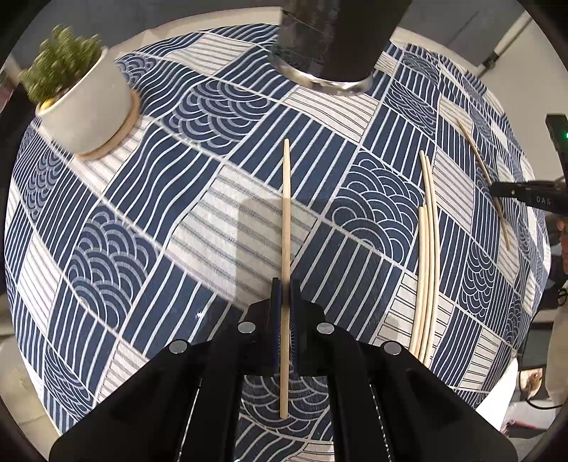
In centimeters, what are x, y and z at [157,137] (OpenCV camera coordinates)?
(-9.7, -7.3, 13.7)

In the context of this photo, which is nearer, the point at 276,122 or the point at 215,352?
the point at 215,352

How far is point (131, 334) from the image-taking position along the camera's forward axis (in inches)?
4.18

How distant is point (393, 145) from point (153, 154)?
198mm

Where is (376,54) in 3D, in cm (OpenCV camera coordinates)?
(8.5, -16.1, 13.6)

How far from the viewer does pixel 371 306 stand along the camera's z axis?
0.13 meters

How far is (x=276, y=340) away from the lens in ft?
0.24

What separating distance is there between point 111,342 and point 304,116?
22.4 cm

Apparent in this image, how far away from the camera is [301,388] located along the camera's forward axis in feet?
0.38

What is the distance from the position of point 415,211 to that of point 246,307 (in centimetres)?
14.7

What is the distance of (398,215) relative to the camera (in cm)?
15.1

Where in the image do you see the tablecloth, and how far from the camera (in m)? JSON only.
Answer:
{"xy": [142, 213], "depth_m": 0.124}

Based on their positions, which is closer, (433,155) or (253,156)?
(253,156)

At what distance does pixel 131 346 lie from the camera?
104 millimetres

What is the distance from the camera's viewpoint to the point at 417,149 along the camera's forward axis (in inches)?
6.78

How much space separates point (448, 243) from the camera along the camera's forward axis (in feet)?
0.51

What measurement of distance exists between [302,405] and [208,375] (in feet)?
0.33

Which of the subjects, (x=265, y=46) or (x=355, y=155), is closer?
(x=355, y=155)
